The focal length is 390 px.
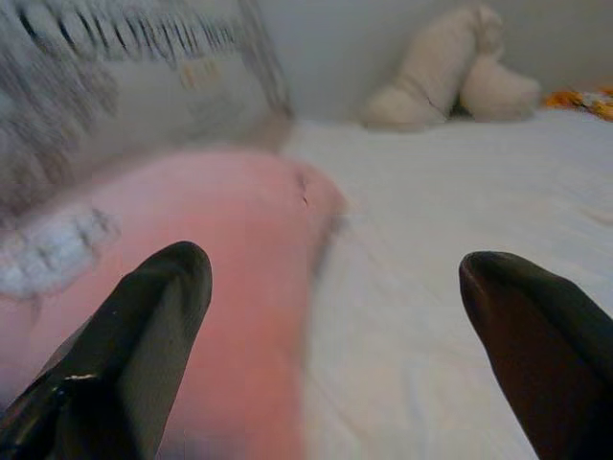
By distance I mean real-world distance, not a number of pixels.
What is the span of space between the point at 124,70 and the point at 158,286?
58.0cm

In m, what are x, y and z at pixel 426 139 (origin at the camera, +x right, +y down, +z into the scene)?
(0.278, -0.206, 0.902)

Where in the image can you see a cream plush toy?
(450, 72)

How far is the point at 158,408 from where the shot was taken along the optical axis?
6.9cm

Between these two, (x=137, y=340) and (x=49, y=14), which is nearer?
(x=137, y=340)

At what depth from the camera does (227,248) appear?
310mm

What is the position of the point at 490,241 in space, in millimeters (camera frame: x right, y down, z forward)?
(223, 16, 471)

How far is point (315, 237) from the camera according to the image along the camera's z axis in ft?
1.404

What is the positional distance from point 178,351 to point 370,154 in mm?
813

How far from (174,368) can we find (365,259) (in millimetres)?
393

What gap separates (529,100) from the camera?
99.8 cm

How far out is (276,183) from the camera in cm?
43.0

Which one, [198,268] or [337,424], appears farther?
[337,424]

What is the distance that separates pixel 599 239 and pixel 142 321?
1.769ft

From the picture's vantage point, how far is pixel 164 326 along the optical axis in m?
0.071

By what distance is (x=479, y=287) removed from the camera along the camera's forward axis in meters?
0.094

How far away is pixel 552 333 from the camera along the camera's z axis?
0.221 feet

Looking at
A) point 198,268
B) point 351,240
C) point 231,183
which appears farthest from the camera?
point 351,240
